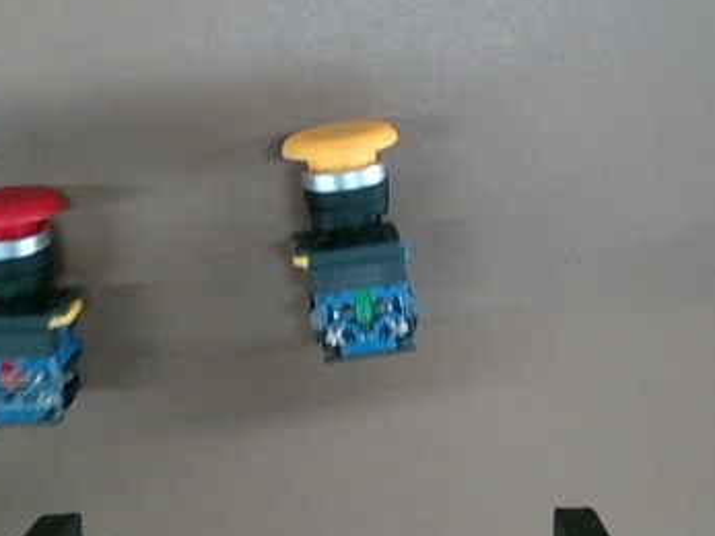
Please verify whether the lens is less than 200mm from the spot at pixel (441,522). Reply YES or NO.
NO.
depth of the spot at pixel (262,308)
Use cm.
The depth is 30.3cm.
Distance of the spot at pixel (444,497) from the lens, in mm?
328mm.
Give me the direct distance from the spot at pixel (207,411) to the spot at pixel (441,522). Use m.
Around 0.107m.
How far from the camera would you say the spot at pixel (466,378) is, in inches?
I'd estimate 12.4in.
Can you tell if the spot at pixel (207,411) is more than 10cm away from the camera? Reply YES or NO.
YES.
